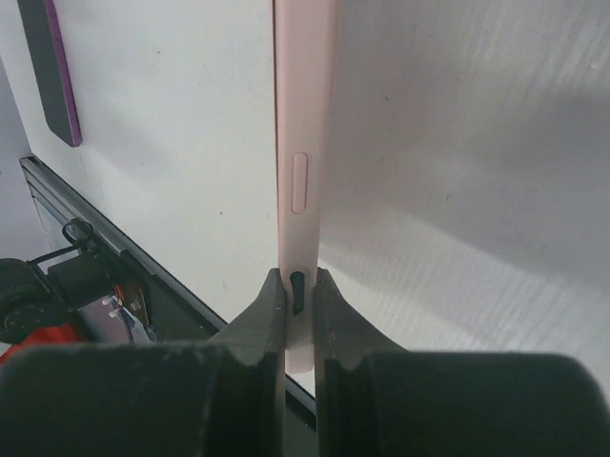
Can you tell if the spot at (x=52, y=135) is more than 300 mm away from the camera? (Y/N)
Y
What's the distance to the spot at (x=371, y=176) from the camera position, in millimeters?
about 176 mm
the spot at (x=507, y=228) or the spot at (x=109, y=29) nearer to camera
the spot at (x=507, y=228)
Tell me the distance between the camera and the spot at (x=587, y=270). Measure in millimeters.
about 131 mm
How far into the scene is the spot at (x=124, y=65), counting from the camera, in millimeters?
about 291 mm
